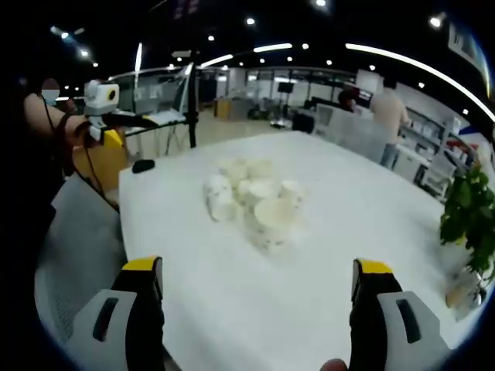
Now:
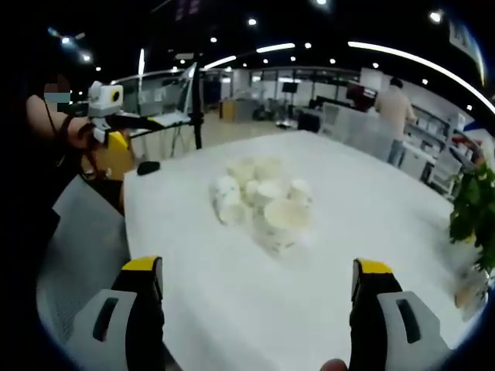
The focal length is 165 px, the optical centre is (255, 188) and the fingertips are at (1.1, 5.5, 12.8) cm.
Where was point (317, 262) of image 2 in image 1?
[307, 260]
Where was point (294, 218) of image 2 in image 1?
[284, 217]
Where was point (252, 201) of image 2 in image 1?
[244, 200]
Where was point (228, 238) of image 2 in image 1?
[221, 236]
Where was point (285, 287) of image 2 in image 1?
[276, 283]
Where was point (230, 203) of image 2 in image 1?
[223, 202]
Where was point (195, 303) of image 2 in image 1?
[189, 300]
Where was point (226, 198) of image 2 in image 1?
[218, 197]
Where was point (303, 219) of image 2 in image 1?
[293, 218]
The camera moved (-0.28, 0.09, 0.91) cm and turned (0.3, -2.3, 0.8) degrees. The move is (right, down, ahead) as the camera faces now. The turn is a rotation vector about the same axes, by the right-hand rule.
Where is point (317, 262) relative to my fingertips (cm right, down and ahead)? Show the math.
Same point in image 1: (307, 260)
Lens distortion: too large to triangulate
Depth by eye ≈ 26.6 cm
Right of the camera ≈ 11.4 cm
Down from the camera ≈ 13.7 cm
Offset = (right, down, depth) − fingertips = (11.4, 13.7, 26.6) − (1.1, 5.5, 12.8) = (10.3, 8.2, 13.8) cm
Would the fingertips close on that exact spot? no
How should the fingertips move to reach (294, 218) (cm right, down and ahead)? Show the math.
Same point in image 1: (284, 217)
Lens distortion: small
With the camera's turn undone = (284, 217) rotated by (-0.3, 2.3, -0.8) degrees = (291, 218)
Shift in x = 291 − 294 = -3 px, too small to triangulate
Depth by eye ≈ 24.8 cm
Right of the camera ≈ 6.0 cm
Down from the camera ≈ 4.7 cm
Offset = (right, down, depth) − fingertips = (6.0, 4.7, 24.8) − (1.1, 5.5, 12.8) = (4.9, -0.8, 12.0) cm
Would the fingertips close on that exact spot? no
